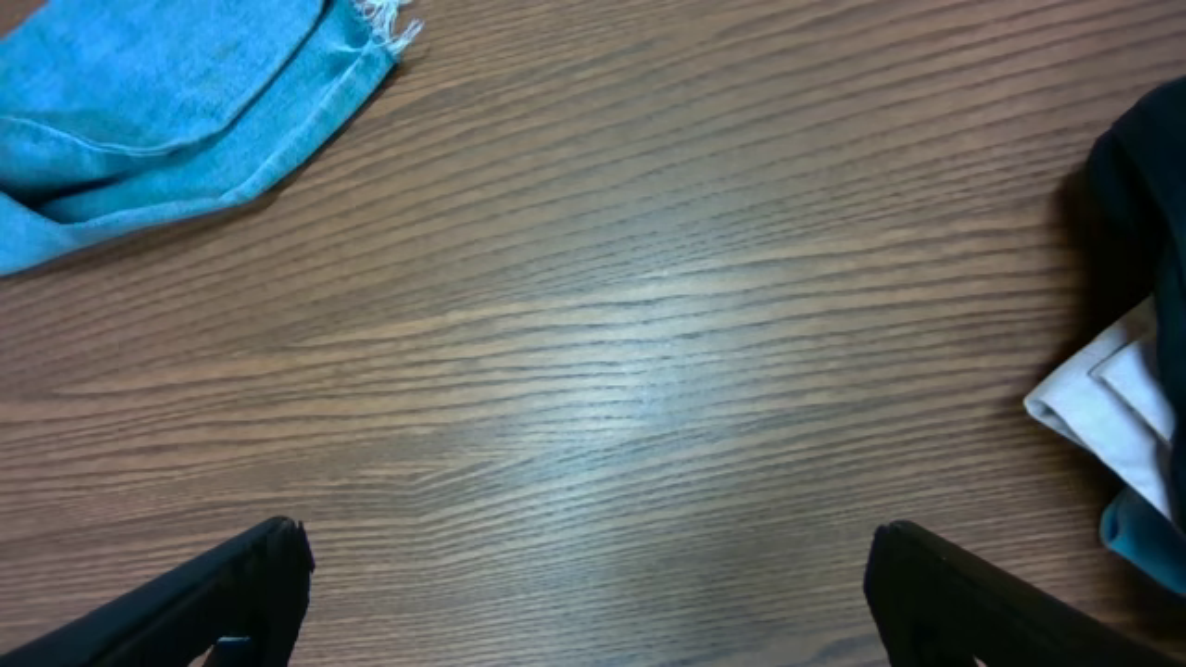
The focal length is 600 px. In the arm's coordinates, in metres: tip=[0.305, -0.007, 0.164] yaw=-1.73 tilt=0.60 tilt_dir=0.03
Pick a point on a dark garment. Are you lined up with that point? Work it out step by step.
Dark garment: at (1142, 186)
Going straight down, the gripper lands at: (640, 473)
Gap right in the image ~ 0.168 m
Gap up in the image ~ 0.099 m
Image right, in the arm's axes = (cos(yaw), sin(yaw)) = (cos(-1.73), sin(-1.73)) = (-0.159, -0.987)
Image up, in the arm's axes = (-sin(yaw), cos(yaw)) = (0.987, -0.159)
Move = gap right * image right + gap up * image up = 0.168 * (-0.159, -0.987) + 0.099 * (0.987, -0.159) = (0.071, -0.182) m
Goal = tip + move = (0.305, -0.007) + (0.071, -0.182) = (0.376, -0.189) m
Length of the move = sqrt(0.071**2 + (-0.182)**2) = 0.195 m
Lined up (within 0.02 m)? 0.195 >= 0.02, so no
